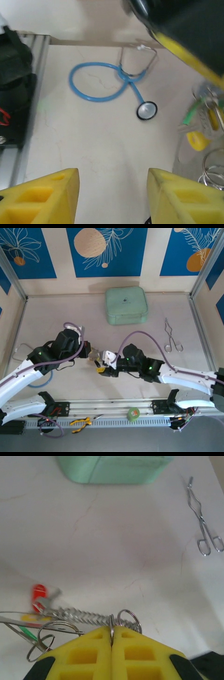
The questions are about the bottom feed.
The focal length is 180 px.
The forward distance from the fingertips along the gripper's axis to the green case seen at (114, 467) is 0.35 metres.
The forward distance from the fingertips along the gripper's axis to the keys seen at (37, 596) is 0.18 metres.
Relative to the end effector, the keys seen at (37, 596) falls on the left.
